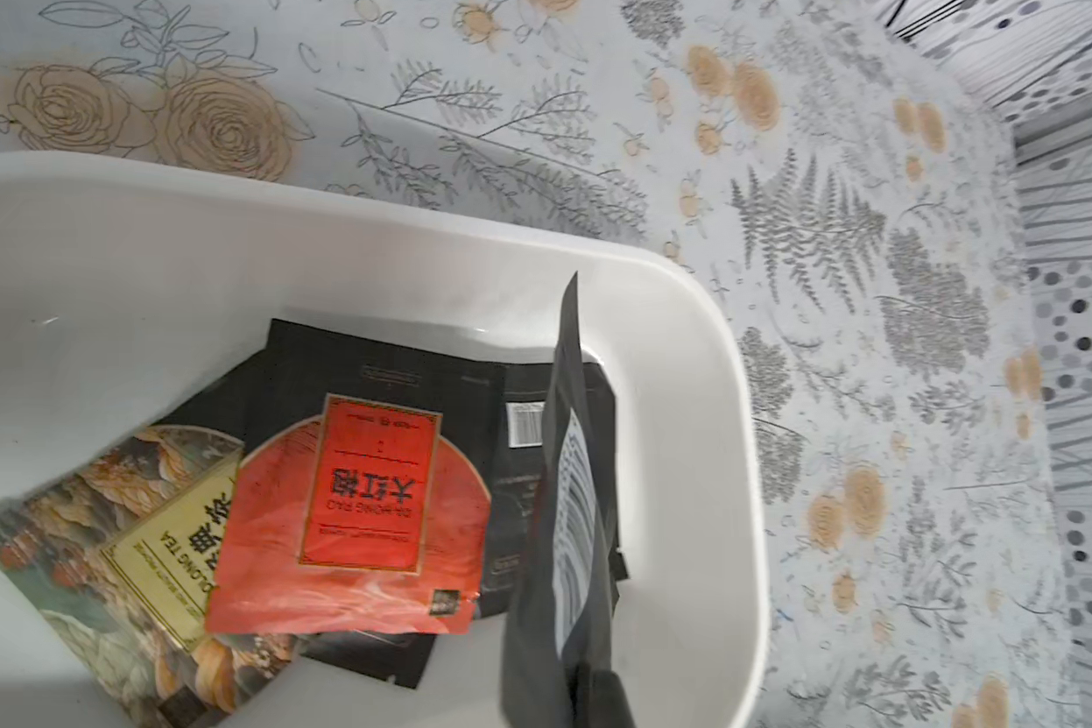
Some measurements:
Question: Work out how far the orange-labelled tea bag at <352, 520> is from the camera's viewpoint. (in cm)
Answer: approx. 18.5 cm

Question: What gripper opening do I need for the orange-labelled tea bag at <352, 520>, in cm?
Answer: approx. 7.8 cm

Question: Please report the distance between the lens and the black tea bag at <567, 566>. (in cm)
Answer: approx. 9.6 cm

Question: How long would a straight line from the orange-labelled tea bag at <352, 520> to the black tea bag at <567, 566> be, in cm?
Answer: approx. 11.3 cm

